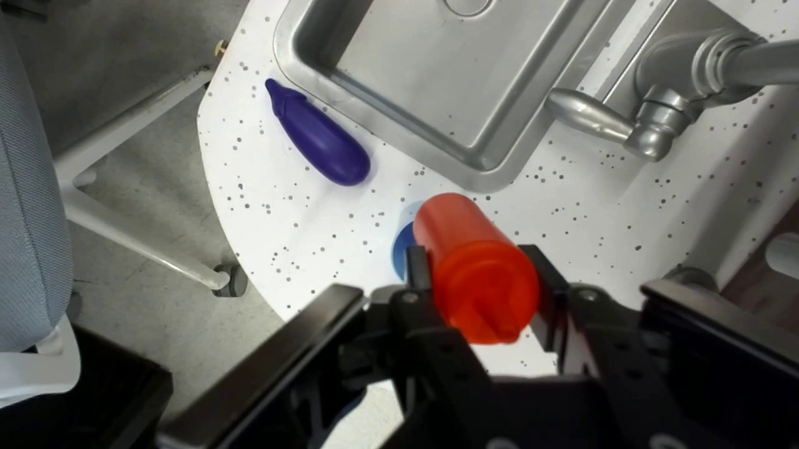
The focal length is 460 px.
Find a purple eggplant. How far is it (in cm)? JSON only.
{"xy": [324, 140], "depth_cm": 28.5}
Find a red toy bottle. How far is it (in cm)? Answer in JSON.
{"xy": [477, 274], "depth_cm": 14.0}
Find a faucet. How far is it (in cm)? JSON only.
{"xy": [680, 81], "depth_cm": 24.2}
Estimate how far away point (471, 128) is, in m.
0.364
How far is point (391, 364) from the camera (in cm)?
12.3
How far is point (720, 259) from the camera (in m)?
0.327
